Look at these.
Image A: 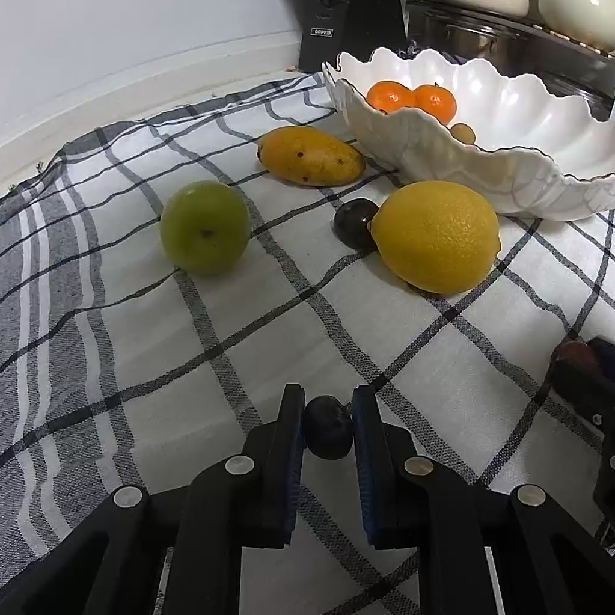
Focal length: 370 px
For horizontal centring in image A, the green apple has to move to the right.
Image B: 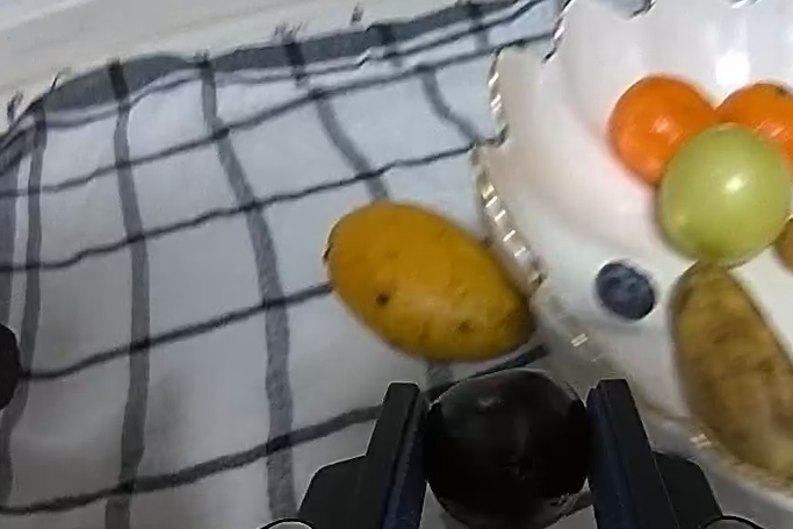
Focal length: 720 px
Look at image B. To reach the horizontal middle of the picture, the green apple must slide left.
